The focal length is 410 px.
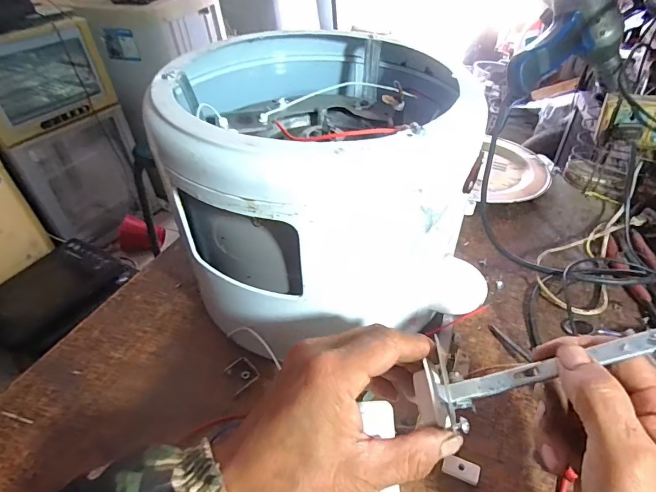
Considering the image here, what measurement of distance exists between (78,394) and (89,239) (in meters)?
1.361

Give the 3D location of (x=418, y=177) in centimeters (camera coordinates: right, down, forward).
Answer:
(5.6, -4.2, 25.2)

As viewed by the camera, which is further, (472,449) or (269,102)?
(269,102)

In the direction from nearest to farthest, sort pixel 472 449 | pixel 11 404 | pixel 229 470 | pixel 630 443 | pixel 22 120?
pixel 630 443, pixel 229 470, pixel 472 449, pixel 11 404, pixel 22 120

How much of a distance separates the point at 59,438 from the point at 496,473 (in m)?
0.324

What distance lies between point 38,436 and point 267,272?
0.207 meters

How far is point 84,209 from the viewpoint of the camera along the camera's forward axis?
151.9cm

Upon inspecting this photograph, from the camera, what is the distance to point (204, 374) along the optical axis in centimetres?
35.4

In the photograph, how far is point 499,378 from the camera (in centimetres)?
23.9

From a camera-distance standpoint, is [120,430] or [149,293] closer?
[120,430]

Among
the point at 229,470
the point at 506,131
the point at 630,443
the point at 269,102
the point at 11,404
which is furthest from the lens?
the point at 506,131

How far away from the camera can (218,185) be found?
0.833ft

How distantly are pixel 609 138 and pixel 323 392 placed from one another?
1.560 feet

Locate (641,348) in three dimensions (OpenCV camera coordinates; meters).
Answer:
(0.168, 0.055, 0.208)

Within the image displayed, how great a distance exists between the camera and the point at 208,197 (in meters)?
0.264

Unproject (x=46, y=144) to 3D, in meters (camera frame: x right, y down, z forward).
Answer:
(-0.929, -0.339, 1.471)

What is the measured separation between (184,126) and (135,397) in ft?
0.740

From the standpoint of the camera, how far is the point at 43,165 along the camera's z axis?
1452mm

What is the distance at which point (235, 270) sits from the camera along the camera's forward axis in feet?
1.069

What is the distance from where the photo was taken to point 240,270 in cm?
32.5

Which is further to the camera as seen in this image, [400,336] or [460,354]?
[460,354]

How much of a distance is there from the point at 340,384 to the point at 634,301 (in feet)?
1.167

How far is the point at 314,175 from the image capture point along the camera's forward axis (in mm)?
236
